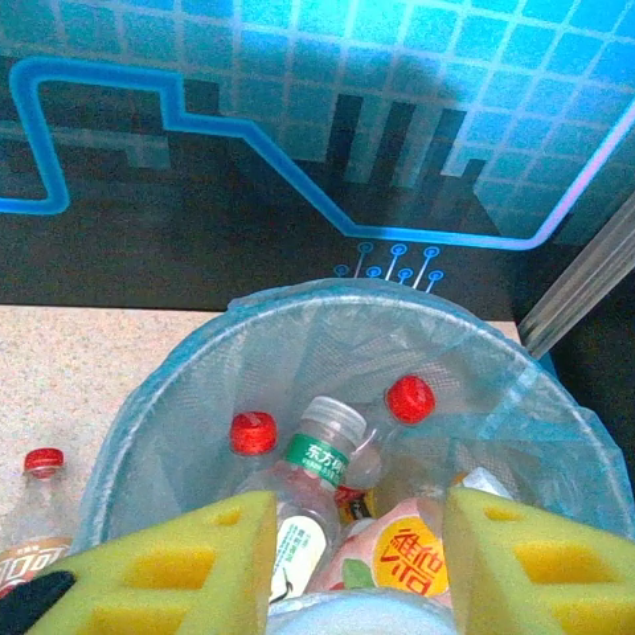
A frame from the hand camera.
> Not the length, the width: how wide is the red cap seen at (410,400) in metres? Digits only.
0.03
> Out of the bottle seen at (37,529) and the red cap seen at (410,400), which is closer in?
red cap
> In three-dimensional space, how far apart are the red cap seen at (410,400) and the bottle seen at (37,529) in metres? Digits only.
0.33
